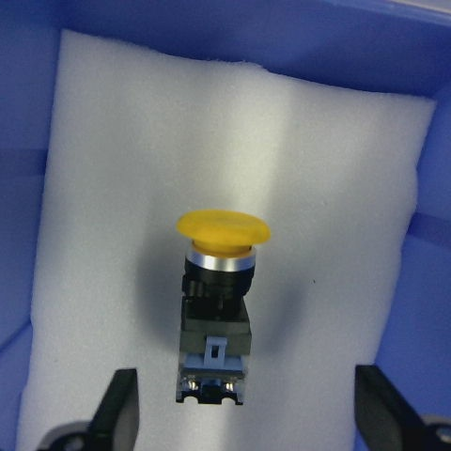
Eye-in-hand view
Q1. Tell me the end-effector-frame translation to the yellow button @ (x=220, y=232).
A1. left: 0.3 inches, up: 2.1 inches and forward: 0.5 inches

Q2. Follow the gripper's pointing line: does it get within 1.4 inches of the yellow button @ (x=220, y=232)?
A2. no

